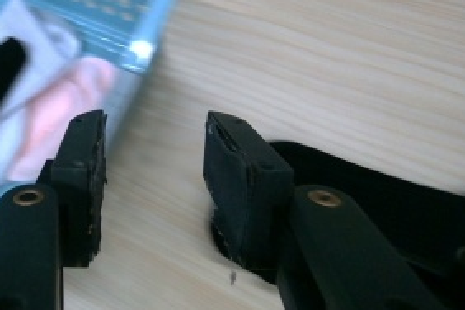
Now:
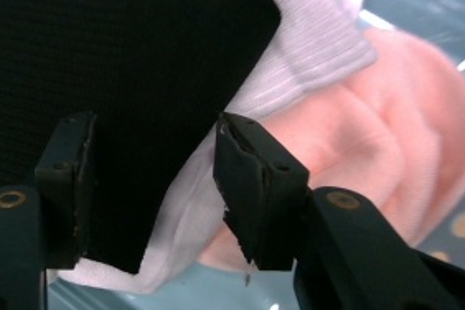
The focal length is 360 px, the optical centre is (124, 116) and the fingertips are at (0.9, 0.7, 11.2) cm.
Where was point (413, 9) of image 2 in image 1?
[105, 49]
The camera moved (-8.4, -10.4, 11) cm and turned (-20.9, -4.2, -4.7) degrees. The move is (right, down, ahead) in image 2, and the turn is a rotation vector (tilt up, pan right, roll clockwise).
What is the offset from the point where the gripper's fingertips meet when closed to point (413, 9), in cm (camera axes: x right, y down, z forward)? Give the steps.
In image 1: (105, 49)
Lens distortion: small
Without the rotation = (105, 49) rotated by (20.9, 4.2, 4.7) degrees = (143, -104)
Parallax in x = 143 − 413 = -270 px
Pixels from centre = 143 − 124 = 19 px
Depth = (focal length × move right − pixels from centre × move ahead) ÷ parallax = (360 × (-8.4) − 19 × 11) ÷ (-270) = (-3024 − 209) ÷ (-270) = -3233 ÷ (-270) = 12.0 cm
Right of the camera = (x − centre x) × depth ÷ focal length = (413 − 124) × 12.0 ÷ 360 = 9.6 cm
Down from the camera = (y − centre y) × depth ÷ focal length = (9 − 116) × 12.0 ÷ 360 = -3.6 cm
Offset = (right, down, depth) − fingertips = (9.6, -3.6, 12.0) − (0.9, 0.7, 11.2) = (8.7, -4.3, 0.8) cm
Between the fingers? no
